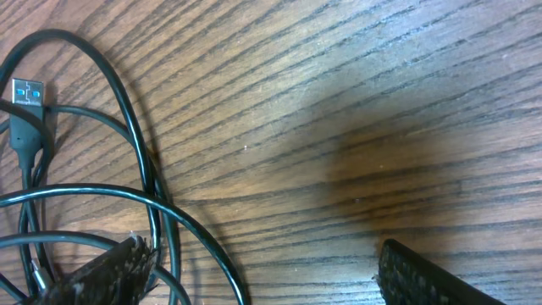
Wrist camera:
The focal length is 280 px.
Does the plug at 27,96 lie closer than 7.1 centimeters to the tips of the claw? (Y/N) -> N
